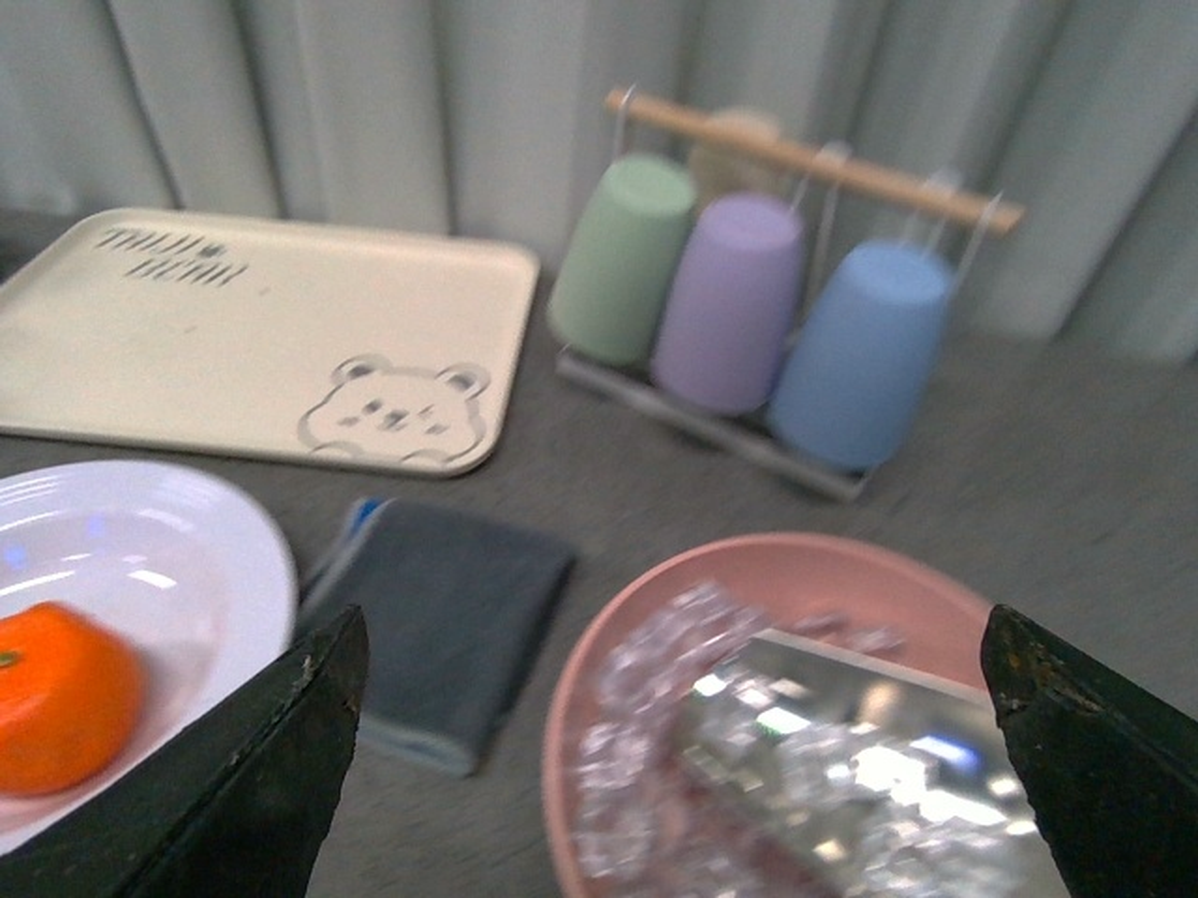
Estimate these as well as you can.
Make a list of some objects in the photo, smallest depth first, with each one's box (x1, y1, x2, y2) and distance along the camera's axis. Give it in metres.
- orange fruit: [0, 602, 146, 795]; 0.292 m
- pink round bowl: [543, 533, 990, 898]; 0.322 m
- dark gray wallet: [300, 500, 575, 776]; 0.371 m
- blue plastic cup: [767, 239, 955, 471]; 0.383 m
- white plate: [0, 460, 296, 855]; 0.386 m
- purple plastic cup: [651, 193, 803, 415]; 0.394 m
- cup rack: [556, 86, 1026, 501]; 0.401 m
- green plastic cup: [547, 153, 696, 367]; 0.440 m
- cream bear cutting board: [0, 210, 539, 475]; 0.538 m

